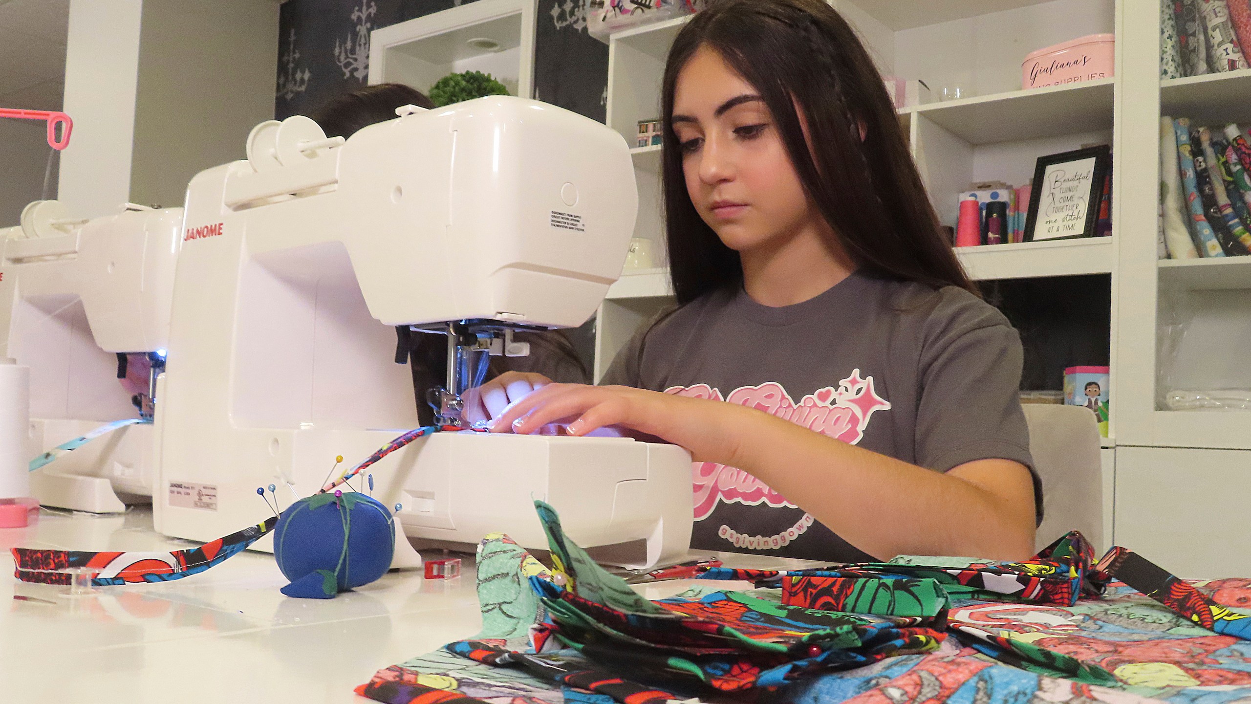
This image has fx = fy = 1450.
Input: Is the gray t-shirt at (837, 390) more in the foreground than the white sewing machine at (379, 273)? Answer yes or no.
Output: No.
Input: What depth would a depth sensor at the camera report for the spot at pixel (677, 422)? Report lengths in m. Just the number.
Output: 1.21
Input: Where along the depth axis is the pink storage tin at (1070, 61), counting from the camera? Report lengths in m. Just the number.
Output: 2.22
